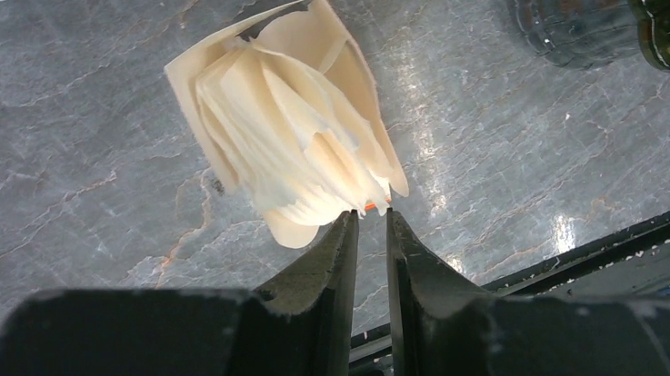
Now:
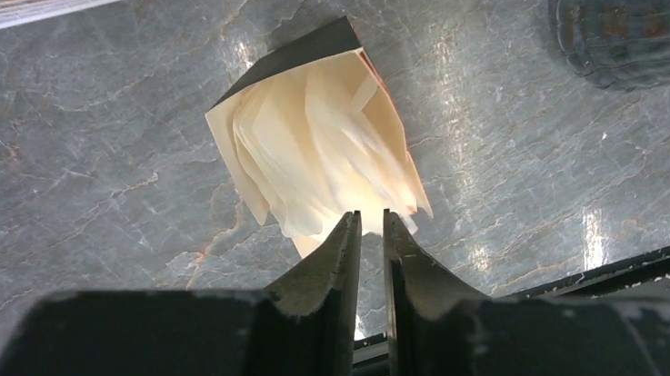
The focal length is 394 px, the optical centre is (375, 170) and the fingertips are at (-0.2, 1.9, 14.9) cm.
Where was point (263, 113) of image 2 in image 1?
[230, 73]
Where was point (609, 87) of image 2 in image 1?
[568, 64]
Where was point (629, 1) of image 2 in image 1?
out of view
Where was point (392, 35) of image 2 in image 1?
[356, 20]
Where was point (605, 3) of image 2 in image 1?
out of view
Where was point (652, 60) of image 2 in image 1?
[607, 29]
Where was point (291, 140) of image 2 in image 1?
[260, 99]
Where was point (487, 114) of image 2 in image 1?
[455, 98]
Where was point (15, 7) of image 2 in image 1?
out of view
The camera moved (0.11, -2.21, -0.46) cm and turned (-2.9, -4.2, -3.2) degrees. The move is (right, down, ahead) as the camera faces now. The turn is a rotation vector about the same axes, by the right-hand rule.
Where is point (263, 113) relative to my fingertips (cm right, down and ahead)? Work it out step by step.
In image 1: (230, 73)
Lens distortion: small
With the camera's turn undone = (230, 73) rotated by (2.9, 4.2, 3.2) degrees = (266, 47)
Disparity in y = 47 - 113 = -66 px
Pixels from centre = 47 - 170 = -123 px
Depth = (focal length * move down - pixels from centre * move ahead) / disparity = (394 * (-2.21) - (-123) * (-0.46)) / (-66) = (-870.74 - 56.58) / (-66) = -927.32 / (-66) = 14.1 cm
Right of the camera = (x - centre x) * depth / focal length = (263 - 375) * 14.1 / 394 = -4.0 cm
Down from the camera = (y - centre y) * depth / focal length = (113 - 170) * 14.1 / 394 = -2.0 cm
From the fingertips = (right, down, depth) - fingertips = (-4.0, -2.0, 14.1) - (-0.2, 1.9, 14.9) = (-3.8, -3.9, -0.8) cm
Would the fingertips close on that exact spot? no
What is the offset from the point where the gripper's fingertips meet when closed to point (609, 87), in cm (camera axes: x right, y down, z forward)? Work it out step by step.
In image 1: (568, 64)
Lens distortion: small
With the camera's turn undone = (568, 64) rotated by (2.9, 4.2, 3.2) degrees = (615, 50)
Disparity in y = 50 - 87 = -37 px
Pixels from centre = 50 - 170 = -120 px
Depth = (focal length * move down - pixels from centre * move ahead) / disparity = (394 * (-2.21) - (-120) * (-0.46)) / (-37) = (-870.74 - 55.2) / (-37) = -925.94 / (-37) = 25.0 cm
Right of the camera ≈ 15.0 cm
Down from the camera ≈ -5.3 cm
From the fingertips = (right, down, depth) - fingertips = (15.0, -5.3, 25.0) - (-0.2, 1.9, 14.9) = (15.2, -7.2, 10.1) cm
Would the fingertips close on that exact spot? no
